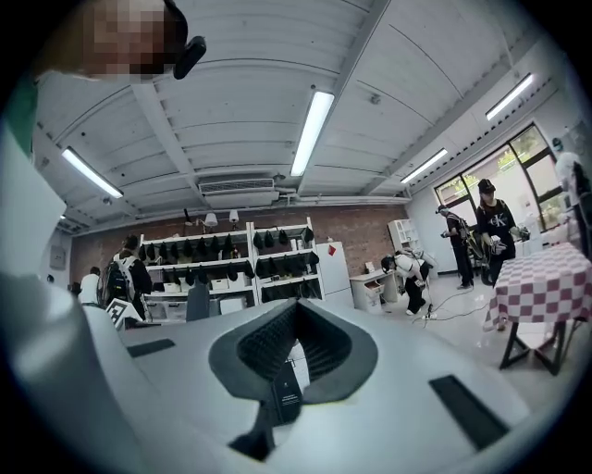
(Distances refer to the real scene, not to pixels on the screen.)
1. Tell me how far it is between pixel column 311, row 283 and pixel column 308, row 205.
It's about 1.73m.
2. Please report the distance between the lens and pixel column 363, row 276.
About 2.92m from the camera.
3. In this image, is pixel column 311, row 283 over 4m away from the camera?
No.
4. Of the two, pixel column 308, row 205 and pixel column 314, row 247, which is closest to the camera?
Pixel column 314, row 247, I think.
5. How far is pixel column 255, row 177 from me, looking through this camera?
Around 2.54m.
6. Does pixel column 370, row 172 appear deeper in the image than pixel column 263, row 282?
Yes.
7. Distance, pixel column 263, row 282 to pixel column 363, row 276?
Close to 2.20m.
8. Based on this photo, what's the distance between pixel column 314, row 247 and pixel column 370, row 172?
About 2.26m, straight-line.
